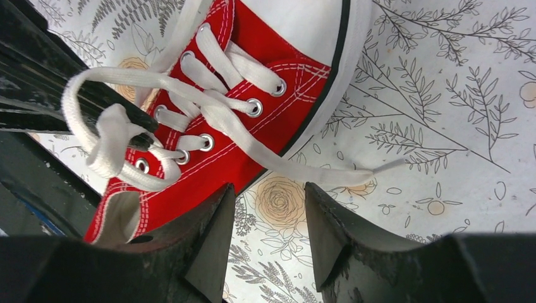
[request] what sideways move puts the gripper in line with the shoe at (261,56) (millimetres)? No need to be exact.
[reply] left 4 mm
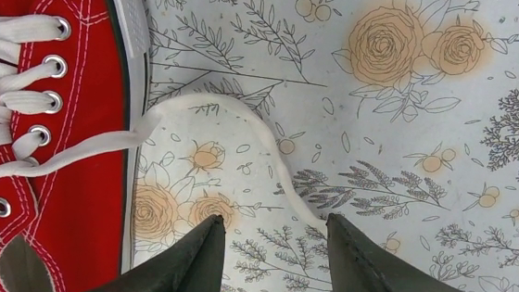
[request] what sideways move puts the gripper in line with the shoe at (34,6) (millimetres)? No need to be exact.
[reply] left 99 mm
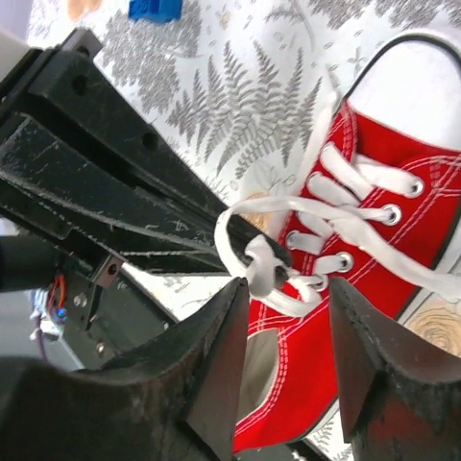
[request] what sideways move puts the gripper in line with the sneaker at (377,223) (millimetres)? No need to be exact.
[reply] right 42 mm
